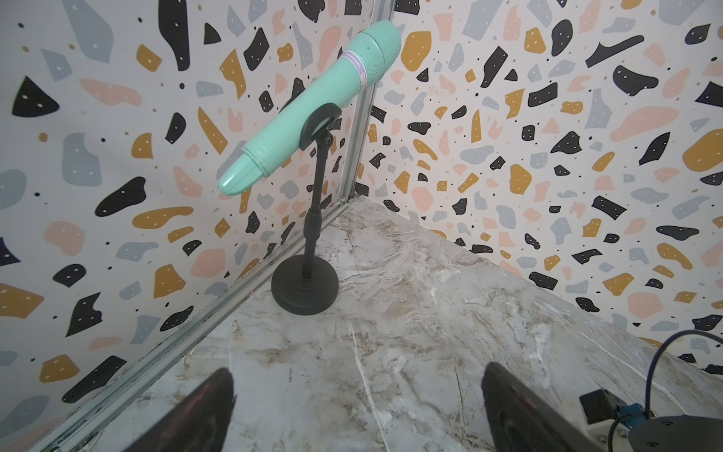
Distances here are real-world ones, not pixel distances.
Prompt: The spot at 346,425 from the spot at 170,297, distance?
Response: 29.0 cm

Prompt: The spot at 95,409 from the spot at 566,312, distance?
Response: 79.5 cm

Prompt: The spot at 99,158 from the spot at 482,111, distance?
Response: 57.3 cm

Prompt: Could you estimate how far the spot at 566,312 is from the camera?
Response: 53.6 cm

Prompt: How far away from the viewer does the spot at 99,158 sit?
Response: 22.8 cm

